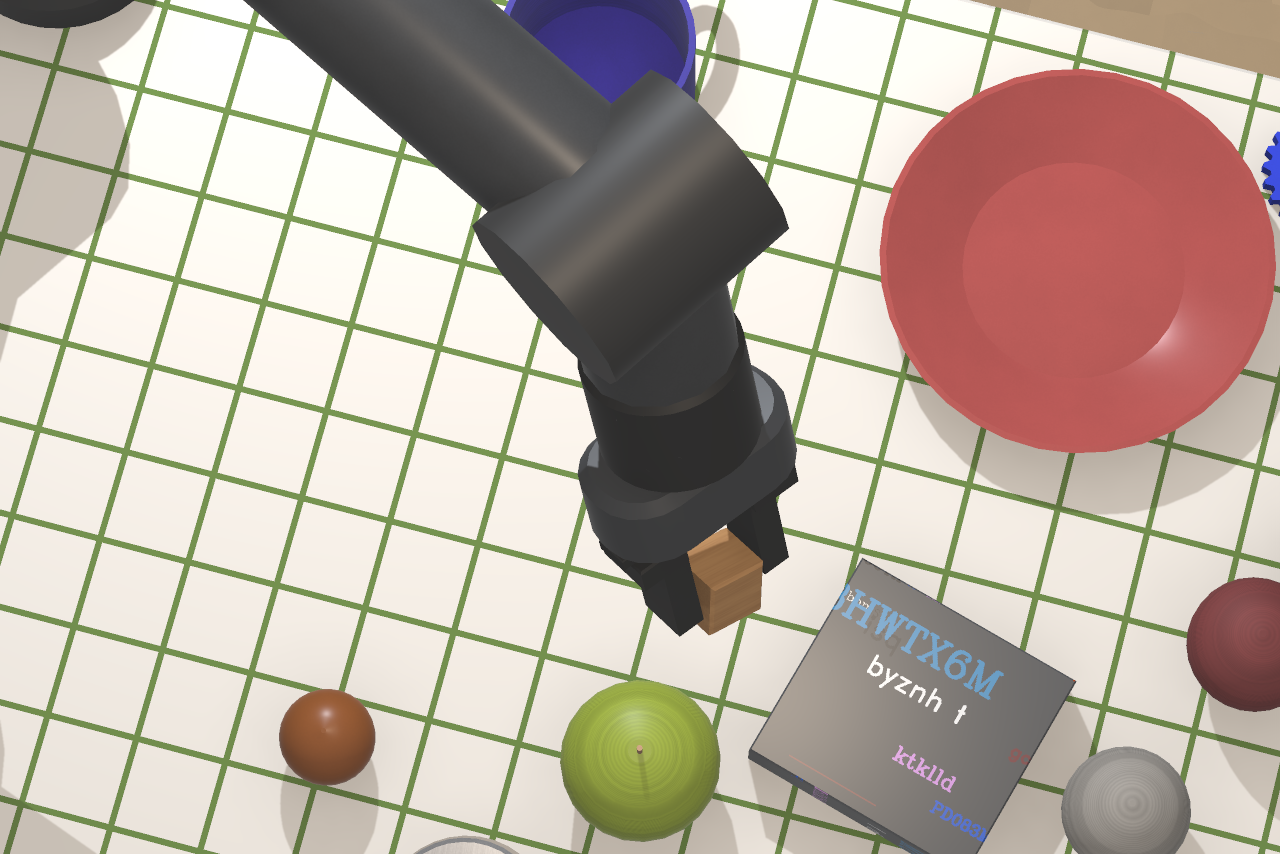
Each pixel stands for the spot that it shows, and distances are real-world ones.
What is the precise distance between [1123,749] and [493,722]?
282mm

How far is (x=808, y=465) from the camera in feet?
6.45

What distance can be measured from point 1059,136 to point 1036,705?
0.880 feet

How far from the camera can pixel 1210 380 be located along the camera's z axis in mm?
1952

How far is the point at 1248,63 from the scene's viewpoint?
2904mm

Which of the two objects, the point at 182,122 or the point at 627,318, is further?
the point at 182,122

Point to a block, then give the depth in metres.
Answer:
(725, 580), 1.803 metres

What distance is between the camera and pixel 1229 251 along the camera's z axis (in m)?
1.97

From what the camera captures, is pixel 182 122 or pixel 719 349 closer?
pixel 719 349

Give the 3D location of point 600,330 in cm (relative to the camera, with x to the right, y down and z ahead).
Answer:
(-1.5, -3.6, 161.5)

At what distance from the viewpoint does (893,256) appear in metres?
1.96

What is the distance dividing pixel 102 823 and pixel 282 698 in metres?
0.10

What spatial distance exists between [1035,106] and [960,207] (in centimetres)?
5.8

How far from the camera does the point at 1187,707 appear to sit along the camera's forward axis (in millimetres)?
1942

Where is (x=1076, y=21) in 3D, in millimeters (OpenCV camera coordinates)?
(294, -273, 2911)

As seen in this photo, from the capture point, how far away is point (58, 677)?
76.76 inches

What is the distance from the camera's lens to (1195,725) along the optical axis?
1.94m
